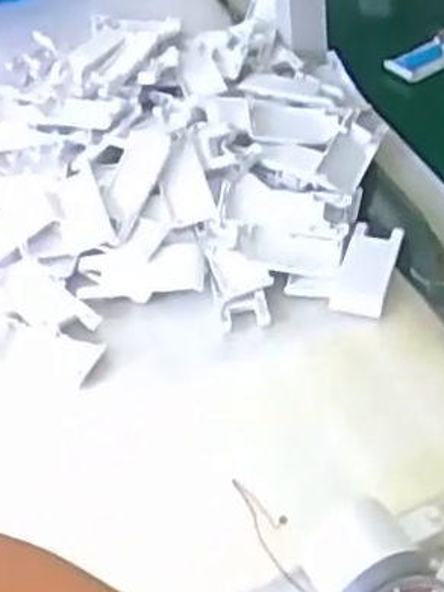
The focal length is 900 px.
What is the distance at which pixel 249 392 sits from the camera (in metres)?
0.626

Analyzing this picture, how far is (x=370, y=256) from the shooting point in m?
0.703

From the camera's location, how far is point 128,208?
74.0 cm

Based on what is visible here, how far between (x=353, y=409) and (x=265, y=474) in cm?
7.2

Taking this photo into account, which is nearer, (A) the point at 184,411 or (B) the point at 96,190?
(A) the point at 184,411

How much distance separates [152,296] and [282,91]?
0.870 feet

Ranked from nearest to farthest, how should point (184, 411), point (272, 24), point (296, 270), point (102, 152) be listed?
point (184, 411), point (296, 270), point (102, 152), point (272, 24)

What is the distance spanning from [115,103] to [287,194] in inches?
8.06

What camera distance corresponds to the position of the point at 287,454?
0.581 m

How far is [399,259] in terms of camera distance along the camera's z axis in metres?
0.715

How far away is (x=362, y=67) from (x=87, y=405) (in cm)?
49.2

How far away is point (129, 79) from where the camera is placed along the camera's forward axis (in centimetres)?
86.0

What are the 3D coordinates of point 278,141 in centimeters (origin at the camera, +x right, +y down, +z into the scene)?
(5.0, -13.7, 79.3)

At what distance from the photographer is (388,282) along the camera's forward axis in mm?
687

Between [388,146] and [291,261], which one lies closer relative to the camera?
[291,261]

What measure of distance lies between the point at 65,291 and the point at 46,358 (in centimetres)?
6.3

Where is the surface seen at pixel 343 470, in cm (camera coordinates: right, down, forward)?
(7.6, 11.0, 56.7)

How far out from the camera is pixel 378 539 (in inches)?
20.02

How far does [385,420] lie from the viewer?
1.910 ft

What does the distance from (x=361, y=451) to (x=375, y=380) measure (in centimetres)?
5.6

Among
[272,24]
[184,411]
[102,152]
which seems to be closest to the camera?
[184,411]

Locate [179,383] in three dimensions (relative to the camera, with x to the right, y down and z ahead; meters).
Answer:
(-0.030, 0.063, 0.647)
